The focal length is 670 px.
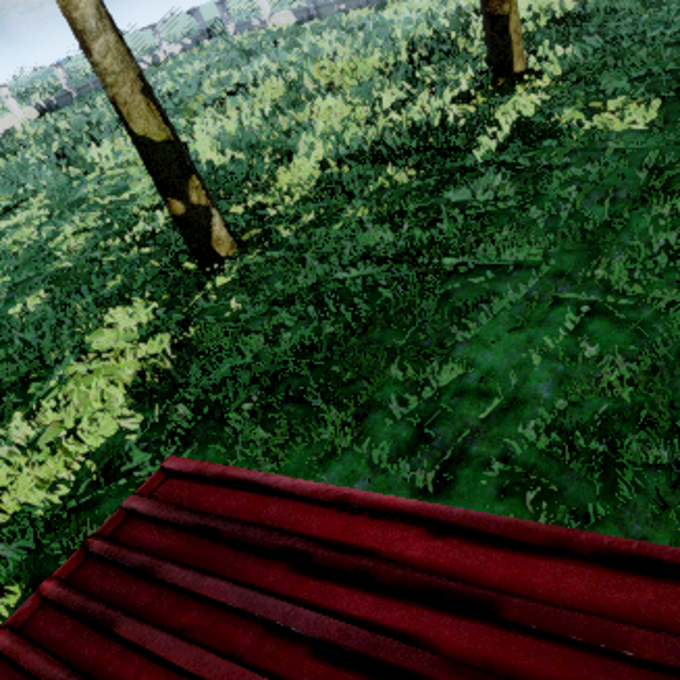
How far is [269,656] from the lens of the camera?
1.64 meters

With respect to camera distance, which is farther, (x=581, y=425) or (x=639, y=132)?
(x=639, y=132)

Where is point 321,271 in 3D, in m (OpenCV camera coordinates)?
(-0.25, -1.12, 10.60)

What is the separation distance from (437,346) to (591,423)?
7.93ft

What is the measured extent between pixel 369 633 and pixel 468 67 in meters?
17.0

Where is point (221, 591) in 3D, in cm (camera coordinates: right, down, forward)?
(-29, 64, 187)

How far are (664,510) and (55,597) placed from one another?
14.9 ft

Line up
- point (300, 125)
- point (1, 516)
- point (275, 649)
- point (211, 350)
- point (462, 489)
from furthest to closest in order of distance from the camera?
point (300, 125) > point (211, 350) > point (1, 516) > point (462, 489) > point (275, 649)

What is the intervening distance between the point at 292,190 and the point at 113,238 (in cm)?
409

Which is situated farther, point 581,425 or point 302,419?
point 302,419

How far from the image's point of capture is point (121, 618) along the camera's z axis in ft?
6.51

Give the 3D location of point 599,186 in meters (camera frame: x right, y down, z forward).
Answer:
(4.05, -2.41, 9.70)

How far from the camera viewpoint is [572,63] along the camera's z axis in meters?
14.8

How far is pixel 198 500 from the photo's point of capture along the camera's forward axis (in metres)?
2.32

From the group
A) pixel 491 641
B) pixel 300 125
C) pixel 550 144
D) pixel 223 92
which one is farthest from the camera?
pixel 223 92

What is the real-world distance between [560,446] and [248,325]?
17.0 feet

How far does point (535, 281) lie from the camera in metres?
8.28

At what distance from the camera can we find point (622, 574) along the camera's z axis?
1327mm

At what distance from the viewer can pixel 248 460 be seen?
25.1 feet

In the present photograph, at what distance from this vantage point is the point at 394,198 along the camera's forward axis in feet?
39.3

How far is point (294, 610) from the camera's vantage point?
1.69m

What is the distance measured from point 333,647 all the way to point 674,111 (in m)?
12.1
